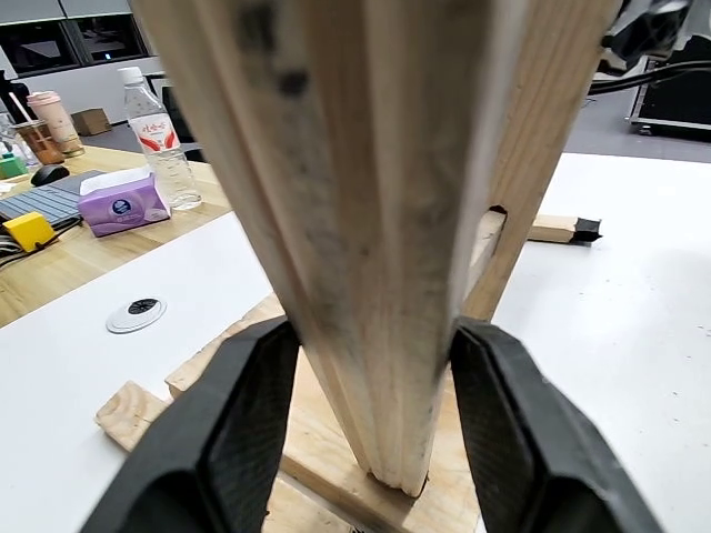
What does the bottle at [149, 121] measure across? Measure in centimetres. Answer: 5.5
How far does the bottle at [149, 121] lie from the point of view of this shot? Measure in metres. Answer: 0.518
